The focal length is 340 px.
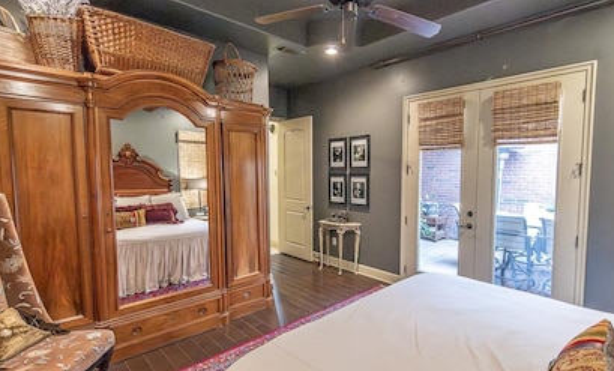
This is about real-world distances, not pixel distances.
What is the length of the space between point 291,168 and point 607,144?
13.6 feet

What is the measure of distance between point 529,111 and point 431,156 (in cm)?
108

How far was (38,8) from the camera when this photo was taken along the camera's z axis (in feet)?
7.86

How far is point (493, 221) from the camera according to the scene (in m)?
3.16

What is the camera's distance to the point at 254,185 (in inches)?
135

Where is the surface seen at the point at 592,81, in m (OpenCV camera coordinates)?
(2.32, -0.84, 2.55)

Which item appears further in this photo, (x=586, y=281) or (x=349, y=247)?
(x=349, y=247)

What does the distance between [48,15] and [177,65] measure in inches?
31.0

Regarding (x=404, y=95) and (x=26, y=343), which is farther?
(x=404, y=95)

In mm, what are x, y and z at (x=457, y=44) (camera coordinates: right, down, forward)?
(1529, -1407, 3359)

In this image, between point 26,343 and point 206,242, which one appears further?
point 206,242

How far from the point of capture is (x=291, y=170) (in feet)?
18.8

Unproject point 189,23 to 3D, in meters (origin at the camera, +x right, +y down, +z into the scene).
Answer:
(-0.97, -1.38, 3.19)

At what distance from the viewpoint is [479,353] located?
50.7 inches

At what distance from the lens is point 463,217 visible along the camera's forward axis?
3422 millimetres

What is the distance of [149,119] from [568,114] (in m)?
3.39

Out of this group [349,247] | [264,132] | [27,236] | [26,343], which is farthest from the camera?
[349,247]

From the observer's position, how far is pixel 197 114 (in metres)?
2.99

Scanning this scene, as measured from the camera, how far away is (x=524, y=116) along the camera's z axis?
2.92 m

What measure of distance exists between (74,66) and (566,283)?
410cm

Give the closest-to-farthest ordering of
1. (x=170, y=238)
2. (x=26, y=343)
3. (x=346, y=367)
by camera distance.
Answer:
(x=346, y=367) < (x=26, y=343) < (x=170, y=238)

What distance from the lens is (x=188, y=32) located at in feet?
11.1

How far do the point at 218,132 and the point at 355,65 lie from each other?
2.10 meters
